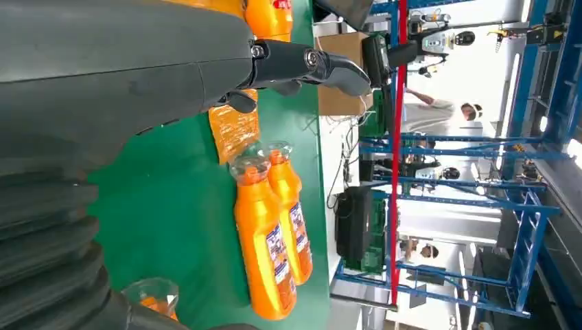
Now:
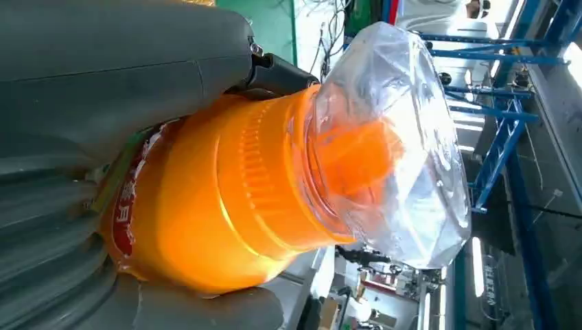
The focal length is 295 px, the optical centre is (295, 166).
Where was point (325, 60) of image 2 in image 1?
[345, 167]
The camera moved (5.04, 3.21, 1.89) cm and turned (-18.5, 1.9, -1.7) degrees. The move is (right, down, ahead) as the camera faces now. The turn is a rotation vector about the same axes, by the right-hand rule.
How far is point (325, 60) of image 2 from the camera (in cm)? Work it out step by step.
In image 1: (345, 167)
Lens distortion: small
Without the rotation = (345, 167) rotated by (18.5, -1.9, 1.7) degrees = (339, 70)
Parallax in x = 339 − 325 = 14 px
Pixels from centre = 339 − 295 = 44 px
Depth = (focal length × move right − pixels from centre × move ahead) / parallax = (295 × 5.04 − 44 × 1.89) / 14 = (1486.8 − 83.16) / 14 = 1403.64 / 14 = 100.3 cm
